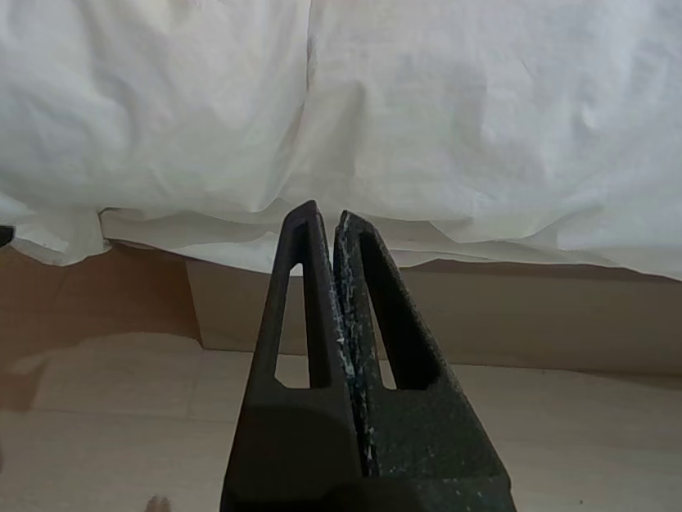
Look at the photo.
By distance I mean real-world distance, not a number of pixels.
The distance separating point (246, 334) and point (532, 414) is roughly 47.9 cm.
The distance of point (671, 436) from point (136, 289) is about 93.9 cm.
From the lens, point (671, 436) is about 86.5 cm away.
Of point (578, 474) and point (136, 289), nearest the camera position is point (578, 474).
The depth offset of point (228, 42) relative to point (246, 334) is -40.8 cm.
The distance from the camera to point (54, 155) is 43.3 cm.
